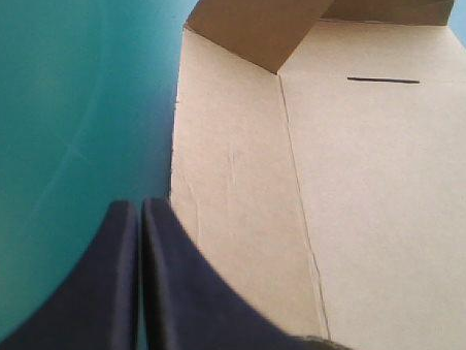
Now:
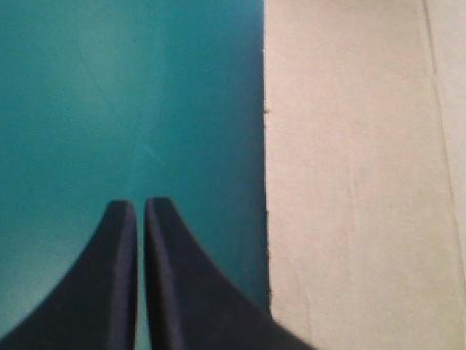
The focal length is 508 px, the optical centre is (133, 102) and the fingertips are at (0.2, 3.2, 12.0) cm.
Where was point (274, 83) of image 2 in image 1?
[183, 90]
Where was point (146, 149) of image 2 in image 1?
[77, 153]
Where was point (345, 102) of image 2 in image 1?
[229, 114]
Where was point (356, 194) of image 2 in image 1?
[233, 162]
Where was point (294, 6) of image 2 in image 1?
[199, 59]
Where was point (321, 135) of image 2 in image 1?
[212, 126]
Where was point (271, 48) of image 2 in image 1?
[183, 73]
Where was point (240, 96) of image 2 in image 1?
[153, 125]
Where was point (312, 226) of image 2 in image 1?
[203, 167]
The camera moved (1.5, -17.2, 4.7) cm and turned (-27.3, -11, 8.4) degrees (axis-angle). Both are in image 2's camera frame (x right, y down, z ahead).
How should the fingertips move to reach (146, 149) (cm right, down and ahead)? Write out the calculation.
Same point in image 1: (77, 153)
Lens distortion: small
Corrected for the turn = (77, 153) rotated by (27.3, 11, -8.4) degrees = (166, -98)
Disparity in y = -98 − 149 = -247 px
Pixels from centre = -98 − 102 = -200 px
Depth = (focal length × move down − pixels from centre × move ahead) / disparity = (508 × (-17.2) − (-200) × 4.7) / (-247) = (-8737.6 − (-940)) / (-247) = -7797.6 / (-247) = 31.6 cm
Right of the camera = (x − centre x) × depth / focal length = (146 − 133) × 31.6 / 508 = 0.8 cm
Down from the camera = (y − centre y) × depth / focal length = (149 − 102) × 31.6 / 508 = 2.9 cm
Offset = (right, down, depth) − fingertips = (0.8, 2.9, 31.6) − (0.2, 3.2, 12.0) = (0.6, -0.3, 19.6) cm
Would the fingertips close on that exact spot? no
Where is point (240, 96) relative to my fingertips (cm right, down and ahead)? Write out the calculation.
Same point in image 1: (153, 125)
Lens distortion: small
Corrected for the turn = (153, 125) rotated by (27.3, 11, -8.4) degrees = (246, -147)
Disparity in y = -147 − 96 = -243 px
Pixels from centre = -147 − 102 = -249 px
Depth = (focal length × move down − pixels from centre × move ahead) / disparity = (508 × (-17.2) − (-249) × 4.7) / (-243) = (-8737.6 − (-1170.3)) / (-243) = -7567.3 / (-243) = 31.1 cm
Right of the camera = (x − centre x) × depth / focal length = (240 − 133) × 31.1 / 508 = 6.6 cm
Down from the camera = (y − centre y) × depth / focal length = (96 − 102) × 31.1 / 508 = -0.4 cm
Offset = (right, down, depth) − fingertips = (6.6, -0.4, 31.1) − (0.2, 3.2, 12.0) = (6.4, -3.6, 19.1) cm
Would the fingertips close on that exact spot? no
